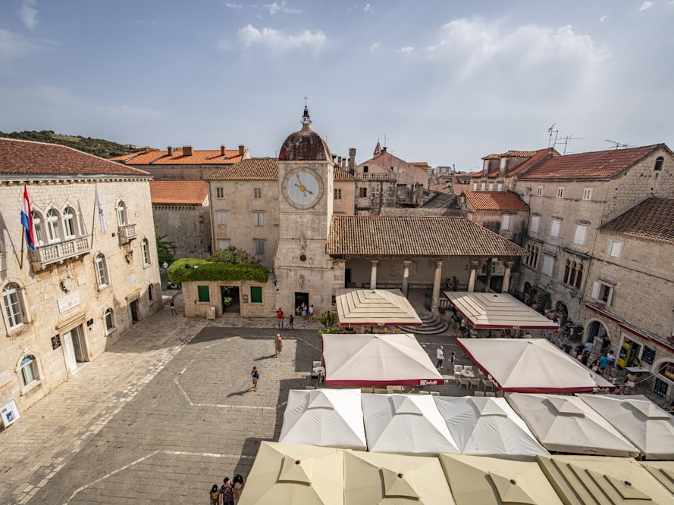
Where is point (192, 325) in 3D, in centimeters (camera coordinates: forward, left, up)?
(2358, 1011, -511)

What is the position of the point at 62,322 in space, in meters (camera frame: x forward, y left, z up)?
(16.73, 13.78, -3.50)

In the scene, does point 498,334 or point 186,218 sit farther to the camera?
point 186,218

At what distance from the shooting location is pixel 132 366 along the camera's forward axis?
731 inches

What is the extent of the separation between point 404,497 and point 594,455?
7.16 meters

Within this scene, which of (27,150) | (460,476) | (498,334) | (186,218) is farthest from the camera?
(186,218)

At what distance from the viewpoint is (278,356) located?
1986 centimetres

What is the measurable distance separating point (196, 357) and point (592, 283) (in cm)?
2474

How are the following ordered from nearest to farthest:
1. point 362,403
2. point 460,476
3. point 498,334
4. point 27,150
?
point 460,476, point 362,403, point 27,150, point 498,334

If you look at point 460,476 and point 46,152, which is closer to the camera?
point 460,476

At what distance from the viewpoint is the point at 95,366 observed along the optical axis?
18.5 m

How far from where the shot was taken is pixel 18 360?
14.4m

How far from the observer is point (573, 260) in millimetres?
24175

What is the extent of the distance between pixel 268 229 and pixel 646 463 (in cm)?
2669

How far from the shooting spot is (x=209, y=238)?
1416 inches

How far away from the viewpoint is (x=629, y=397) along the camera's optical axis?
13460 mm

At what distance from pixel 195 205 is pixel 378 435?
30.0m

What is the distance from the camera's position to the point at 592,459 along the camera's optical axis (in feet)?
33.9

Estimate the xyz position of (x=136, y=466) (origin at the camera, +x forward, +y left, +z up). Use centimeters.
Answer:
(1226, 731, -778)

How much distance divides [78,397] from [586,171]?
33307mm

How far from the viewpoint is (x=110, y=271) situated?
2051 centimetres

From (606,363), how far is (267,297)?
20.4 metres

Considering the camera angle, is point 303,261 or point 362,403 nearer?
point 362,403
